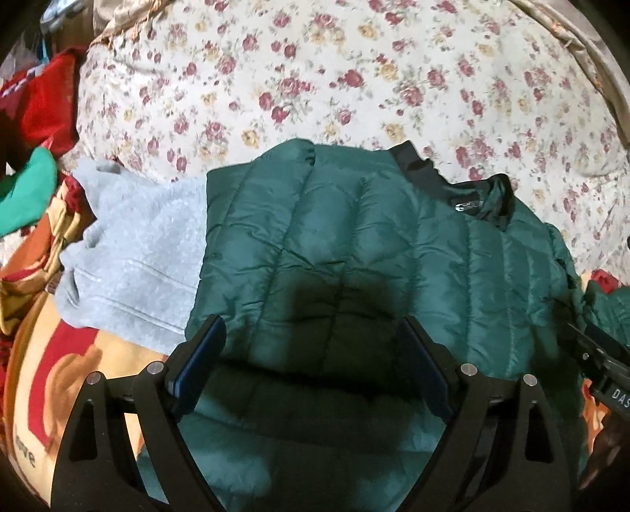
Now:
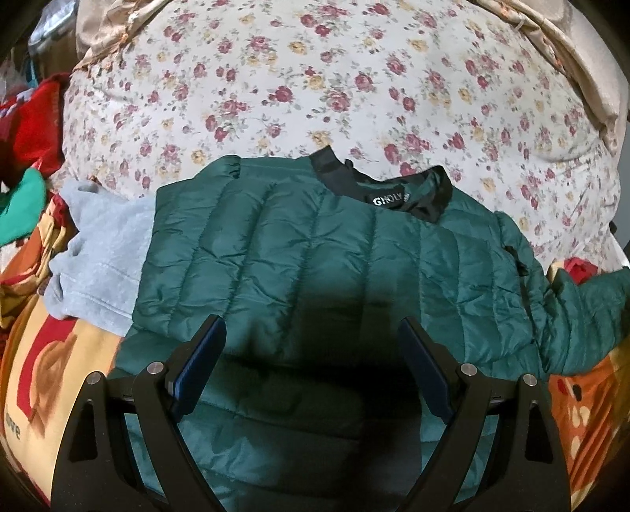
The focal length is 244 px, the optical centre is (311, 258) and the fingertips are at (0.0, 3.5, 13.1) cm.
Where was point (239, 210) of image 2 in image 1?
[333, 207]
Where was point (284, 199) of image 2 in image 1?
[383, 199]
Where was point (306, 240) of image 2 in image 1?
[410, 248]
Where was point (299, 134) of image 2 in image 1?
[371, 124]
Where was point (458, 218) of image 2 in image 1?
[522, 229]
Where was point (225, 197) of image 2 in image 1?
[310, 190]
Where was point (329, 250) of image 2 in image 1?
[435, 260]
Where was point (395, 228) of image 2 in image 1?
[483, 238]
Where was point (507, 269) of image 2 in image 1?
[560, 283]
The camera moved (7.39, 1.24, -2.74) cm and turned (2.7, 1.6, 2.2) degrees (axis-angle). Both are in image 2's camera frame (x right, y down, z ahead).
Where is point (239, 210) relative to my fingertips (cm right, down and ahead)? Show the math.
Match in image 1: (333, 207)
Lens distortion: small
Corrected for the turn = (333, 207) rotated by (-2.7, -1.6, -2.2) degrees = (324, 218)
Disparity in x = 324 - 239 = 85 px
Pixels from centre = 324 - 311 = 13 px
Depth = (focal length * move right - pixels from centre * move ahead) / disparity = (244 * 7.39 - 13 * (-2.74)) / 85 = (1803.16 - (-35.62)) / 85 = 1838.78 / 85 = 21.6 cm
Right of the camera ~ -6.7 cm
Down from the camera ~ -4.4 cm
From the fingertips = (right, down, depth) - fingertips = (-6.7, -4.4, 21.6) - (0.0, 3.5, 13.1) = (-6.7, -7.9, 8.5) cm
Would the fingertips close on that exact spot? no
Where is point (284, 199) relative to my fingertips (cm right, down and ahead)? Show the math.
Match in image 1: (383, 199)
Lens distortion: small
Corrected for the turn = (383, 199) rotated by (-2.7, -1.6, -2.2) degrees = (373, 209)
Disparity in x = 373 - 284 = 89 px
Pixels from centre = 373 - 311 = 62 px
Depth = (focal length * move right - pixels from centre * move ahead) / disparity = (244 * 7.39 - 62 * (-2.74)) / 89 = (1803.16 - (-169.88)) / 89 = 1973.04 / 89 = 22.2 cm
Right of the camera = (x - centre x) * depth / focal length = (284 - 311) * 22.2 / 244 = -2.5 cm
Down from the camera = (y - centre y) * depth / focal length = (199 - 258) * 22.2 / 244 = -5.4 cm
From the fingertips = (right, down, depth) - fingertips = (-2.5, -5.4, 22.2) - (0.0, 3.5, 13.1) = (-2.5, -8.9, 9.1) cm
Would the fingertips close on that exact spot? no
